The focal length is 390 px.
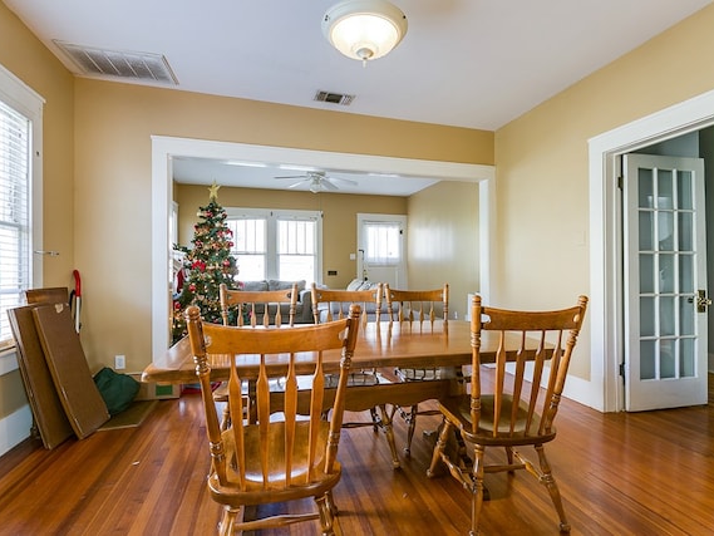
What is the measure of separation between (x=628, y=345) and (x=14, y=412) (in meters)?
4.22

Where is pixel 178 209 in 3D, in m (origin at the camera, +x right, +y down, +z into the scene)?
(-3.15, -1.05, 7.02)

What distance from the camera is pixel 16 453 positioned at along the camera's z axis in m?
2.36

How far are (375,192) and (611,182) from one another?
5273mm

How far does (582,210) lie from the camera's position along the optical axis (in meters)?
3.11

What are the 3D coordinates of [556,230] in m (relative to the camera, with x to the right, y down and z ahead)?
(1.78, -0.33, 3.39)

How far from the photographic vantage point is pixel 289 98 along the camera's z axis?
11.4ft

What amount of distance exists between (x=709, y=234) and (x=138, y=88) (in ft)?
18.4

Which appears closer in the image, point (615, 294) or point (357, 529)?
point (357, 529)

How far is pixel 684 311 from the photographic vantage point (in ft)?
9.90

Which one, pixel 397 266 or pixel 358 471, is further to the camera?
pixel 397 266

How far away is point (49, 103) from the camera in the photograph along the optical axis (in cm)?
286

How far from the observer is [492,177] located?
4197mm

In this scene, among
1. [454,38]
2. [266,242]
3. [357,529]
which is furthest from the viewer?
[266,242]

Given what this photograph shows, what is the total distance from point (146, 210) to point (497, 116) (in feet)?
11.0

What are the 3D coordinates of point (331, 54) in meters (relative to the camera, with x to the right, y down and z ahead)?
(-0.18, -1.52, 2.79)

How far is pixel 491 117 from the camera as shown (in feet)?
12.6

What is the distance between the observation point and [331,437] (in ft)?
4.15

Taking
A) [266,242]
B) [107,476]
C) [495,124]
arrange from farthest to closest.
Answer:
[266,242] > [495,124] > [107,476]

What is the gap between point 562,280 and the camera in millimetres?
3322

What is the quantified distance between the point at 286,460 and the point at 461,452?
50.5 inches

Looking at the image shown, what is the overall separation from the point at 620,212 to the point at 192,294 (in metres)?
3.97

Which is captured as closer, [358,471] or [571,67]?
[358,471]
